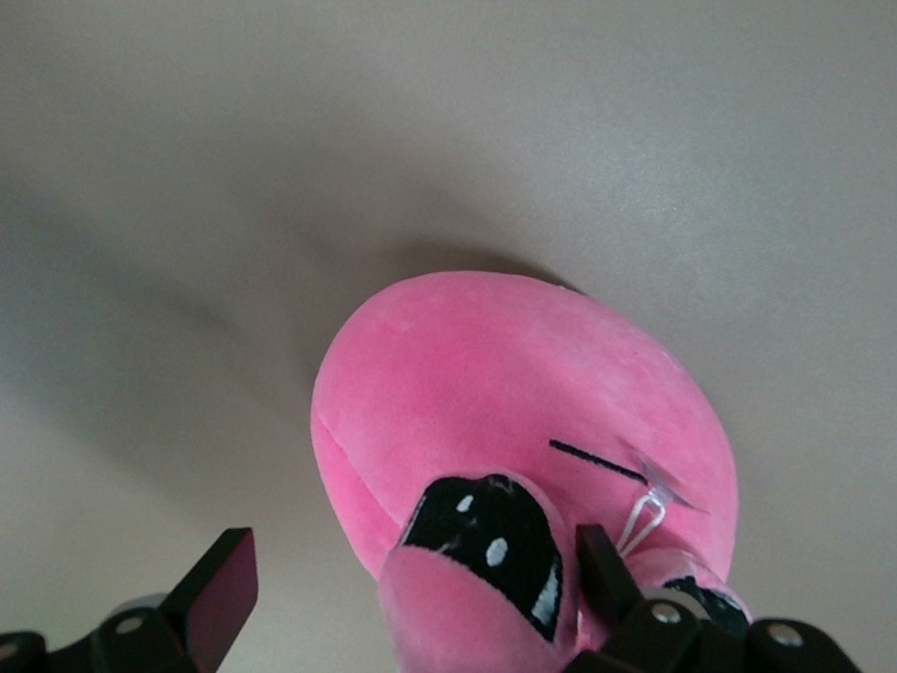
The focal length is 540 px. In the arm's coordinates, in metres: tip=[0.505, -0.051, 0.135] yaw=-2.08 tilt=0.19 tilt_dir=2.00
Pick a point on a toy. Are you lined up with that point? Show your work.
Toy: at (496, 414)
Spot straight below the gripper: (416, 536)
Offset right in the image ~ 0.023 m
Offset up in the image ~ 0.014 m
Image right, in the arm's axes = (cos(yaw), sin(yaw)) = (cos(-2.08), sin(-2.08)) = (-0.487, -0.873)
Image up, in the arm's axes = (-sin(yaw), cos(yaw)) = (0.873, -0.487)
Move = offset right * image right + offset up * image up = 0.023 * (-0.487, -0.873) + 0.014 * (0.873, -0.487) = (0.001, -0.027) m
New position = tip + move = (0.505, -0.051) + (0.001, -0.027) = (0.506, -0.078) m
Distance to move = sqrt(0.001**2 + (-0.027)**2) = 0.027 m
Lined up (within 0.02 m)? 0.027 >= 0.02, so no
